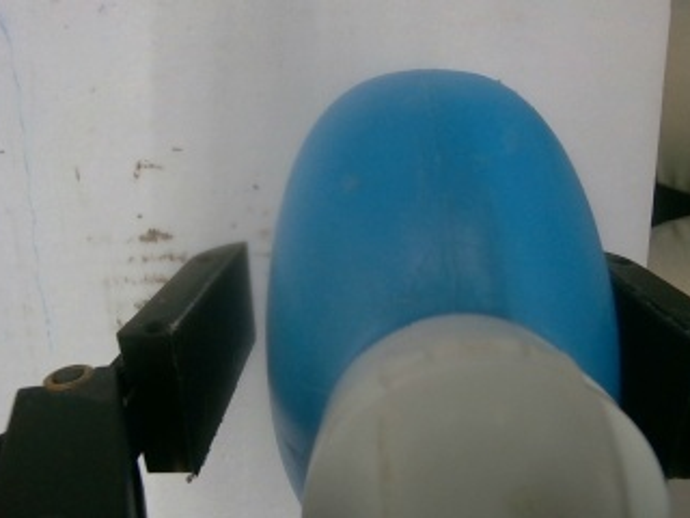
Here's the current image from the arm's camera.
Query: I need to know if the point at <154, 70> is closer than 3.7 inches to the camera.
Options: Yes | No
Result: No
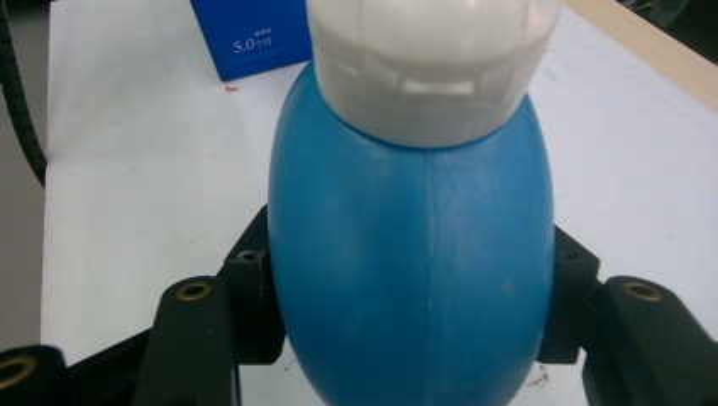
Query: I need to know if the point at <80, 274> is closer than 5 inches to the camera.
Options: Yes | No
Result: No
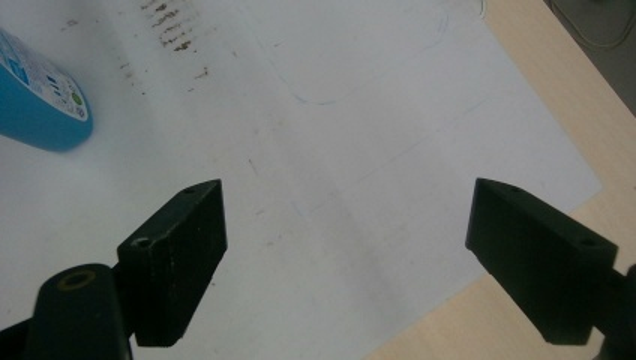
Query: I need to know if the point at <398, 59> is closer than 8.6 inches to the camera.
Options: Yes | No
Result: No
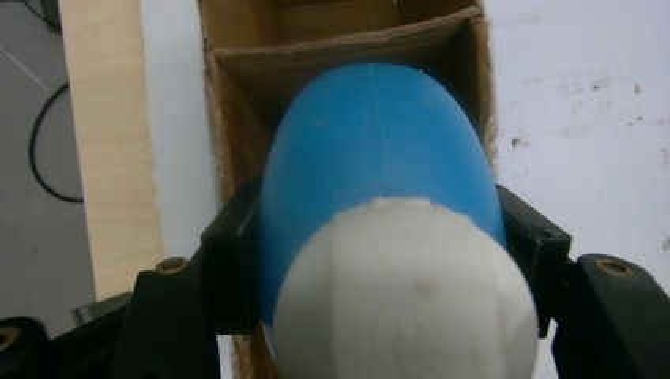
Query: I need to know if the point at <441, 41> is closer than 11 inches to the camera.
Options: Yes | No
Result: Yes
